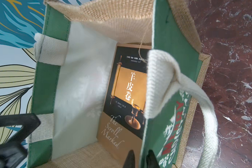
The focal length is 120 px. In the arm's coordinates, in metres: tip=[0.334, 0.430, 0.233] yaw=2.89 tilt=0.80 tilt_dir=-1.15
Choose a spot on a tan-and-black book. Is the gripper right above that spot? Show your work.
Tan-and-black book: pixel (128, 91)
Spot straight below the gripper: (162, 142)
Error right in the picture ≈ -0.091 m
Error up in the picture ≈ 0.058 m
Picture right, in the arm's axes = (cos(yaw), sin(yaw)) = (cos(2.89), sin(2.89)) = (-0.969, 0.249)
Picture up, in the arm's axes = (-sin(yaw), cos(yaw)) = (-0.249, -0.969)
Move = error right × picture right + error up × picture up = -0.091 × (-0.969, 0.249) + 0.058 × (-0.249, -0.969) = (0.074, -0.079) m
New position = tip + move = (0.334, 0.430) + (0.074, -0.079) = (0.408, 0.351) m
Distance to move = √(0.074² + (-0.079)²) = 0.108 m
Lined up (within 0.02 m)? 0.108 ≥ 0.02, so no
